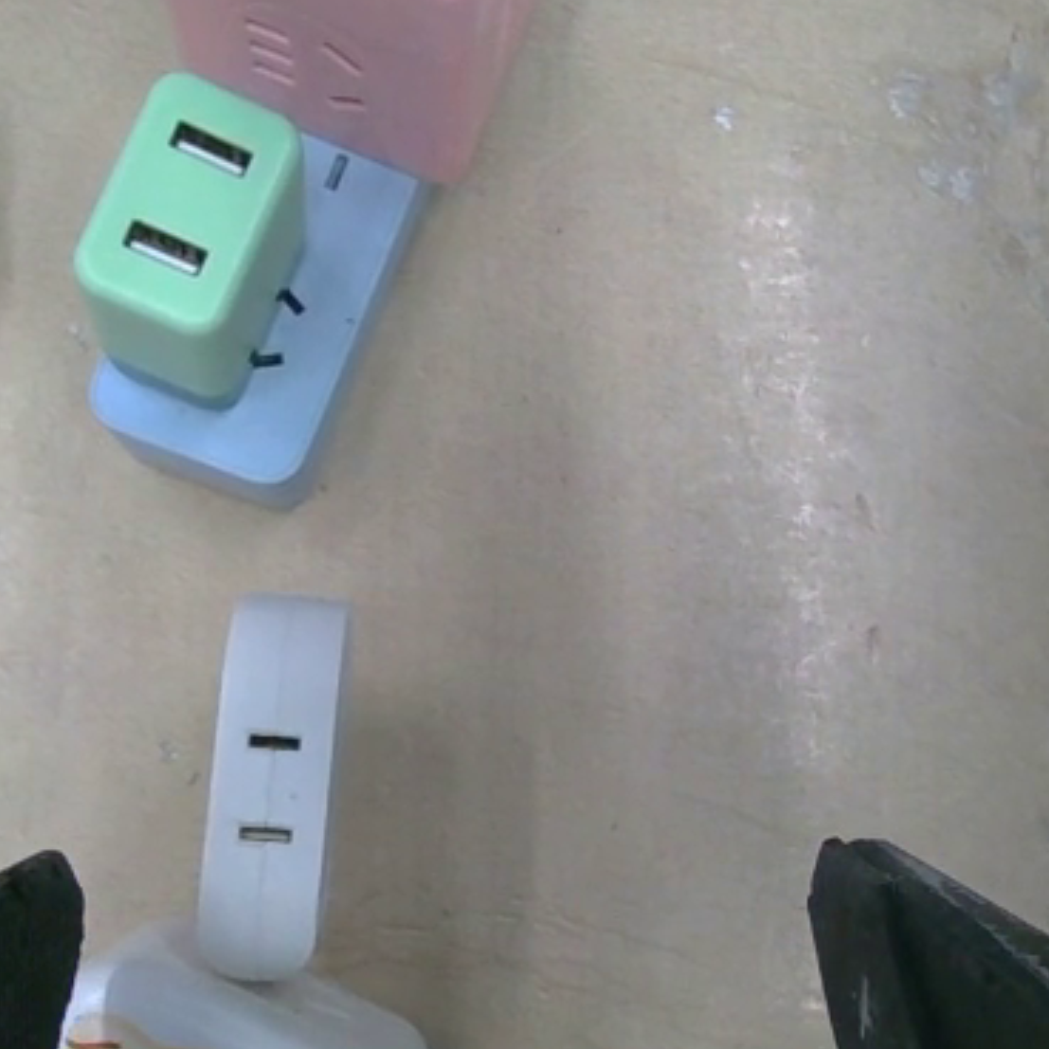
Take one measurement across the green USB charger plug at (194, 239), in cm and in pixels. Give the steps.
True span ≈ 4.8 cm
Edge pixels: (137, 370), (254, 102)
Span in pixels = √((254 − 137)² + (370 − 102)²) = 292 px
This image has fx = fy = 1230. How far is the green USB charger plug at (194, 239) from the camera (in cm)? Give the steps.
Depth = focal length × true span / span in pixels = 1230 × 4.8 / 292 = 20.2 cm
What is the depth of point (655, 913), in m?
0.260
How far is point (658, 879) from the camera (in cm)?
26.0
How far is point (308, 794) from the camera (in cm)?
16.9
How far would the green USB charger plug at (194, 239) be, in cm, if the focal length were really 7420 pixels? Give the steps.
Depth = focal length × true span / span in pixels = 7420 × 4.8 / 292 = 122.0 cm
